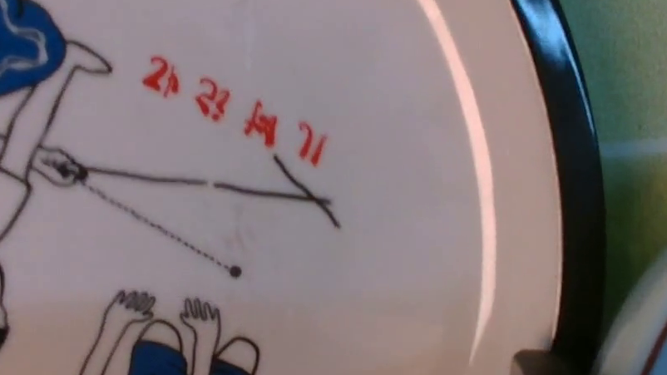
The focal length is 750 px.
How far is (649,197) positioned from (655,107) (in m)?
0.017

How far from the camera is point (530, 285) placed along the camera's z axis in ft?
0.404

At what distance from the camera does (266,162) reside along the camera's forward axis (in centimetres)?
13.2

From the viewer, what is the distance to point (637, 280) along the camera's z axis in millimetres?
144

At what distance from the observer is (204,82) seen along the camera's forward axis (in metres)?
0.131

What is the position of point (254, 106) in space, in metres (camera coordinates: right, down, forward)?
(-0.014, -0.014, 0.132)

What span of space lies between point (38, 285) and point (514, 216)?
0.082 metres

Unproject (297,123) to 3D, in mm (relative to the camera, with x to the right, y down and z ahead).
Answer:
(-6, -11, 132)

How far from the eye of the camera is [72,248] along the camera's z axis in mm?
130

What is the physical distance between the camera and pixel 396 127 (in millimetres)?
132

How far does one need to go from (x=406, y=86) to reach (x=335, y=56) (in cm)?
1.3

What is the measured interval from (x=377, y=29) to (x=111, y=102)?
0.156ft

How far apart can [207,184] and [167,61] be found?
22mm

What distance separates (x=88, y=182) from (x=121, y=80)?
0.018 meters

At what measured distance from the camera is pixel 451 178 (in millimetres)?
130

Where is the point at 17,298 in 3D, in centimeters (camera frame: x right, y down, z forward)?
(-5.4, 1.9, 12.9)

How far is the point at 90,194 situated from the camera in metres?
0.130

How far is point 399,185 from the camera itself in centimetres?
13.2
